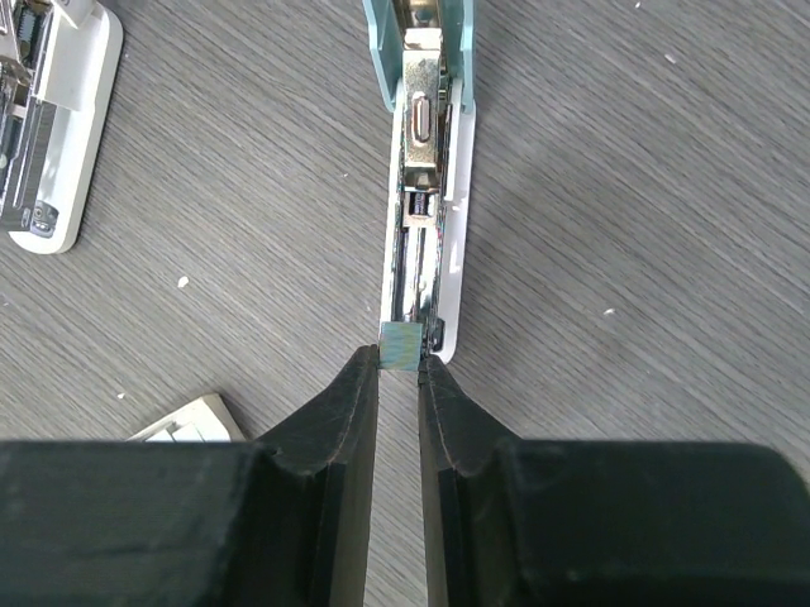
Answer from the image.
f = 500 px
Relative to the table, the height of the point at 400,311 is 3.1 cm.
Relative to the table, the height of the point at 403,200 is 2.6 cm.
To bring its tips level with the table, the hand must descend 4.8 cm.
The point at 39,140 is 2.1 cm above the table.
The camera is 19.2 cm above the table.
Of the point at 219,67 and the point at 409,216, the point at 219,67 is lower.
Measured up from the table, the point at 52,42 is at 2.7 cm.
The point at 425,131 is 3.8 cm above the table.
